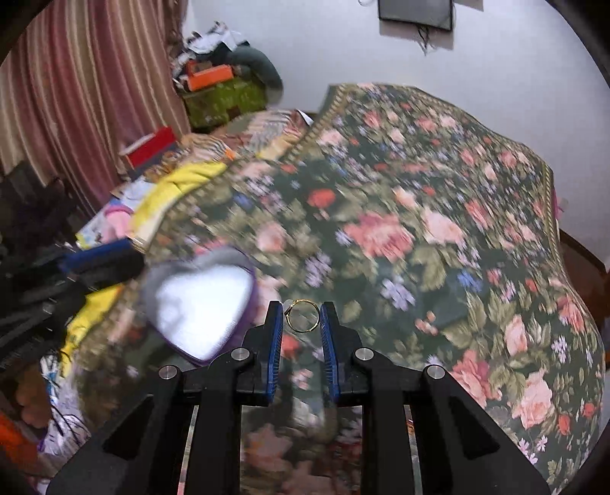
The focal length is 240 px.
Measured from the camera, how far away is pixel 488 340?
137mm

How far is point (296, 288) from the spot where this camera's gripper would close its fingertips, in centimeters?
7.4

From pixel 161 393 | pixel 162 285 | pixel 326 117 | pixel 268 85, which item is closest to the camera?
pixel 161 393

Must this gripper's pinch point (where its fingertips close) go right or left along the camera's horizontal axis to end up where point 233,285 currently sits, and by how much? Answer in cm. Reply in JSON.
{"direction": "left", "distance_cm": 5.2}

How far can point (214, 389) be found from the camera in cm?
6.0

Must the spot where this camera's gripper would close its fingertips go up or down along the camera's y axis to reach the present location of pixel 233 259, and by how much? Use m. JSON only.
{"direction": "up", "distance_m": 0.030}

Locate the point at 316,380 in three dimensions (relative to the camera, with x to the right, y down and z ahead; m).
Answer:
(0.014, 0.094, 0.153)

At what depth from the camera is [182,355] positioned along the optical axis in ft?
0.49

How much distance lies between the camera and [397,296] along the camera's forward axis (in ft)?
0.56

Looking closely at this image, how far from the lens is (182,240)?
0.24 m

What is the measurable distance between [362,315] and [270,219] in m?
0.14

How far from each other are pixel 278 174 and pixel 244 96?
1.39 meters

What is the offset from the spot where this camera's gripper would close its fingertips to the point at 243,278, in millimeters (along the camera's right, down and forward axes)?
(-44, -15, 57)

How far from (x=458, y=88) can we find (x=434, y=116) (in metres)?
0.75

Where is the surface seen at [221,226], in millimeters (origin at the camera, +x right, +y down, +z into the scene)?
(-86, -28, 256)

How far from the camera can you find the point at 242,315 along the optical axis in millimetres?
163

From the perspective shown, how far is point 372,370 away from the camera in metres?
0.07

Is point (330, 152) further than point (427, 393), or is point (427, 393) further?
point (330, 152)

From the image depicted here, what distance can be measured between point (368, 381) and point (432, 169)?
16.34 inches

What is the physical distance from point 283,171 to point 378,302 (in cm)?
21.1

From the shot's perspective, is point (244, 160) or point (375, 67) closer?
point (244, 160)

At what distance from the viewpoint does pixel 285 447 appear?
0.12m

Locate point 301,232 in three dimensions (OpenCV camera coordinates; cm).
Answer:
(0.4, -1.9, 22.9)

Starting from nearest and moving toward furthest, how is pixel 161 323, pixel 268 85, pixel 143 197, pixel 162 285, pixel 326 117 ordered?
1. pixel 161 323
2. pixel 162 285
3. pixel 326 117
4. pixel 143 197
5. pixel 268 85

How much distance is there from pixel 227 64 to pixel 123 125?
809 millimetres

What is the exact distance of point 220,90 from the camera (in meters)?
1.13

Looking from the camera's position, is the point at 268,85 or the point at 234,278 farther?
the point at 268,85
